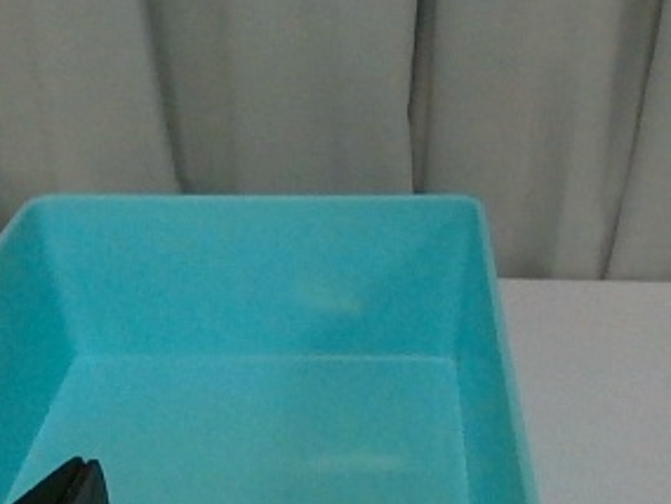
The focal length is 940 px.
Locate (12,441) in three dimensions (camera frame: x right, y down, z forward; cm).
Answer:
(-15.3, 9.0, 45.3)

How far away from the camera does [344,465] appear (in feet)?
1.501

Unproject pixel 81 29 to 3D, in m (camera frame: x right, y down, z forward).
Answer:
(-0.138, -0.121, 0.520)

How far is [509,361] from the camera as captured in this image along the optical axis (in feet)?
1.172

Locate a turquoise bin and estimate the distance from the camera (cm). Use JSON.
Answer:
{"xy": [516, 467], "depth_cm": 31.5}

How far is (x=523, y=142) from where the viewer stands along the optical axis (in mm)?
556

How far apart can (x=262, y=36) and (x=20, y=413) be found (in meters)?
0.234

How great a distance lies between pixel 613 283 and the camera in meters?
0.601

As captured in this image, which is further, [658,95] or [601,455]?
[658,95]

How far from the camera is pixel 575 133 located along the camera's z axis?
0.547 metres

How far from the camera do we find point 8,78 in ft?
1.841

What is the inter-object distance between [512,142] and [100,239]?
24.2 cm

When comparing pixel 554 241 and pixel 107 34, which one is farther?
pixel 554 241

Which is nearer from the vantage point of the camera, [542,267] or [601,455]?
[601,455]

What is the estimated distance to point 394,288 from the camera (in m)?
0.510

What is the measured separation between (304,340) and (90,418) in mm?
121

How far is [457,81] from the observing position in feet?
1.754

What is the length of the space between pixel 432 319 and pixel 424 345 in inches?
0.71
